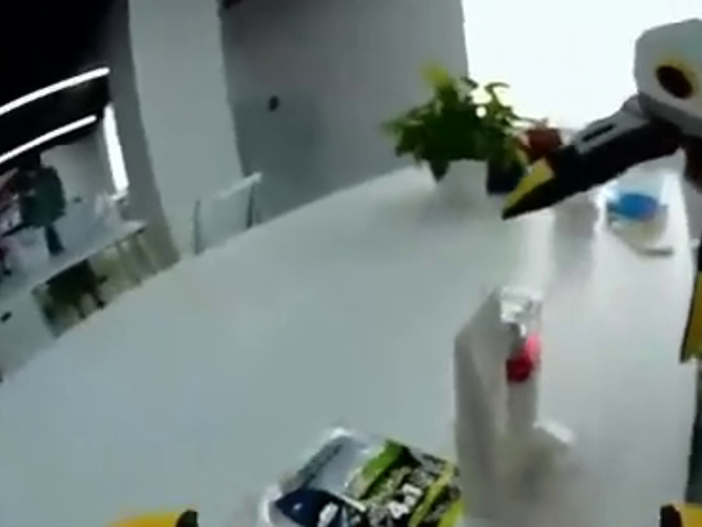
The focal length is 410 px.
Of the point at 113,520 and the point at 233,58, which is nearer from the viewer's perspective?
the point at 113,520

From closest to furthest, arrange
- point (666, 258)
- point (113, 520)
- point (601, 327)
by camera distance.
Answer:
point (113, 520) → point (601, 327) → point (666, 258)

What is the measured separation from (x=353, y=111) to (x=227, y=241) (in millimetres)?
1863

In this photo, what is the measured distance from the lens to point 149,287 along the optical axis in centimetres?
96.5

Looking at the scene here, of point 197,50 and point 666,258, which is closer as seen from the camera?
point 666,258

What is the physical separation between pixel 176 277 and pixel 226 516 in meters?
0.77

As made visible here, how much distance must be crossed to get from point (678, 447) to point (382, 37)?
2699 millimetres

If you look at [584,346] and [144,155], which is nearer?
[584,346]

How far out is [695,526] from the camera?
58 millimetres

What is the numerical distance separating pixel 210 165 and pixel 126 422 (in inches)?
98.32

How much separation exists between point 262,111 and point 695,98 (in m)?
3.34

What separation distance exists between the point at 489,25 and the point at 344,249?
192.9cm

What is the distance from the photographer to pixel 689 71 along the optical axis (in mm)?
132

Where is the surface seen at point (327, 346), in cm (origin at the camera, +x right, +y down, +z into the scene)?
(-3.3, 10.9, 53.2)

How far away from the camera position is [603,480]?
0.812 ft

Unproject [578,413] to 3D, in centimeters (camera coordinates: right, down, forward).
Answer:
(21.9, 13.9, 32.5)

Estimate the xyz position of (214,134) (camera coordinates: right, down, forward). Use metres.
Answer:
(-0.969, -0.927, 2.645)

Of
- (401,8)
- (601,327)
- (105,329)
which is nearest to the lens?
(601,327)

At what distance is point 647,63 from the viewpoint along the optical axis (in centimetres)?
15.5

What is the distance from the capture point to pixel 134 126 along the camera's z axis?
7.485ft

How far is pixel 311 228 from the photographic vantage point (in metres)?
1.11

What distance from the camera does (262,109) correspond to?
10.254 ft

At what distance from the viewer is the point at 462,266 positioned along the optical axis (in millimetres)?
688
